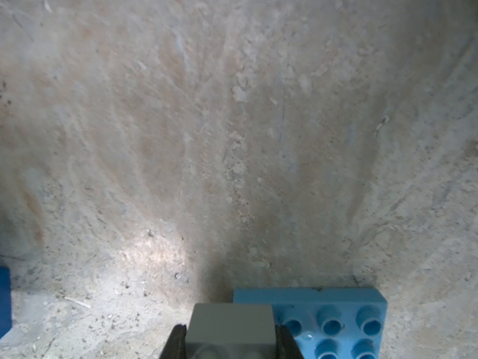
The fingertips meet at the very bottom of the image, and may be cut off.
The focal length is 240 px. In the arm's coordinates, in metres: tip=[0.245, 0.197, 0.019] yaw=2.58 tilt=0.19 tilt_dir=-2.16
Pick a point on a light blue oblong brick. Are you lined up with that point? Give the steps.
Light blue oblong brick: pixel (327, 332)
Spot straight below the gripper: (235, 339)
Error right in the image ≈ 0.039 m
Error up in the image ≈ -0.002 m
Image right, in the arm's axes = (cos(yaw), sin(yaw)) = (cos(2.58), sin(2.58)) = (-0.846, 0.533)
Image up, in the arm's axes = (-sin(yaw), cos(yaw)) = (-0.533, -0.846)
Move = error right × image right + error up × image up = 0.039 × (-0.846, 0.533) + (-0.002) × (-0.533, -0.846) = (-0.032, 0.022) m
New position = tip + move = (0.245, 0.197) + (-0.032, 0.022) = (0.213, 0.219) m
Distance to move = √((-0.032)² + 0.022²) = 0.039 m
Lined up (within 0.02 m)? 0.039 ≥ 0.02, so no
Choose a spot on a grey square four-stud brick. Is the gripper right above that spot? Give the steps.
Grey square four-stud brick: pixel (231, 347)
Spot straight below the gripper: (235, 339)
Error right in the image ≈ -0.001 m
Error up in the image ≈ 0.009 m, ignoring height (the point only appears below the landing spot because of the viewpoint)
Image right, in the arm's axes = (cos(yaw), sin(yaw)) = (cos(2.58), sin(2.58)) = (-0.846, 0.533)
Image up, in the arm's axes = (-sin(yaw), cos(yaw)) = (-0.533, -0.846)
Move = error right × image right + error up × image up = -0.001 × (-0.846, 0.533) + 0.009 × (-0.533, -0.846) = (-0.004, -0.008) m
New position = tip + move = (0.245, 0.197) + (-0.004, -0.008) = (0.241, 0.189) m
Distance to move = √((-0.004)² + (-0.008)²) = 0.009 m
Lined up (within 0.02 m)? 0.009 < 0.02, so yes
